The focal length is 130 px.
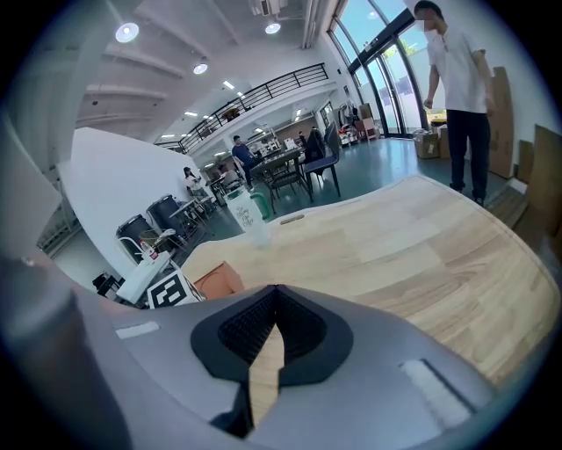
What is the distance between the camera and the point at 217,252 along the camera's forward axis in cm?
63.7

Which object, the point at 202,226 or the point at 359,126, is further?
the point at 359,126

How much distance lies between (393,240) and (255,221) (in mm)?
439

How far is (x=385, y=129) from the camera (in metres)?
2.855

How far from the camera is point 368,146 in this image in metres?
2.972

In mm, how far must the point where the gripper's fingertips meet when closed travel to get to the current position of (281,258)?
327

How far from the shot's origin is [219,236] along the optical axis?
198.5 cm

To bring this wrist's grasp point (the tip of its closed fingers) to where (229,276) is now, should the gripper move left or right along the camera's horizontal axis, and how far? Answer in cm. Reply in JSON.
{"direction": "left", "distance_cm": 13.3}

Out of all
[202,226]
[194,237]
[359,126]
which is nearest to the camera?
[194,237]

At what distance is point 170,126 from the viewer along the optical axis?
4.451 meters

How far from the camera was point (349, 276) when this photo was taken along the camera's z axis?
0.918 feet

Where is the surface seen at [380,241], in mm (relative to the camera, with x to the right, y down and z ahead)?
(276, 51, 311)

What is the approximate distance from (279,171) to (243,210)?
1751 millimetres

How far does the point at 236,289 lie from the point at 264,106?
19.230 ft

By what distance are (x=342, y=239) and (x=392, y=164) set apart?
226.2 cm

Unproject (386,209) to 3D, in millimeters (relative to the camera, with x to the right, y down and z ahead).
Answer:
(372, -45, 389)

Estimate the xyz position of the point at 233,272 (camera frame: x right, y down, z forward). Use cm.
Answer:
(-14.3, 15.3, 38.5)

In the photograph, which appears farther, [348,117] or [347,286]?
[348,117]

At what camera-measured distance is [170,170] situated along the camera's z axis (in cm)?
306.2

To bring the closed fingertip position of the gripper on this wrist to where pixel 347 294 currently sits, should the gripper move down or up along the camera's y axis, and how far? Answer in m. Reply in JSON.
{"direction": "down", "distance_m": 0.102}

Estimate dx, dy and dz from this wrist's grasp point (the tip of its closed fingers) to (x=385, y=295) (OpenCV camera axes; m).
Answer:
(0.219, 0.093, 0.097)

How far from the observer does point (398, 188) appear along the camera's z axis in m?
0.443

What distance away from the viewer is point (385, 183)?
4.413ft

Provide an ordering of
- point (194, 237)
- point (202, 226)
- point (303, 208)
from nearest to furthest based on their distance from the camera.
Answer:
point (303, 208) < point (194, 237) < point (202, 226)

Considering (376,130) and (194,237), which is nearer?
(194,237)

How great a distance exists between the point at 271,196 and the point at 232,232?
31.14 inches

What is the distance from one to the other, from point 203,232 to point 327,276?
2.700 meters
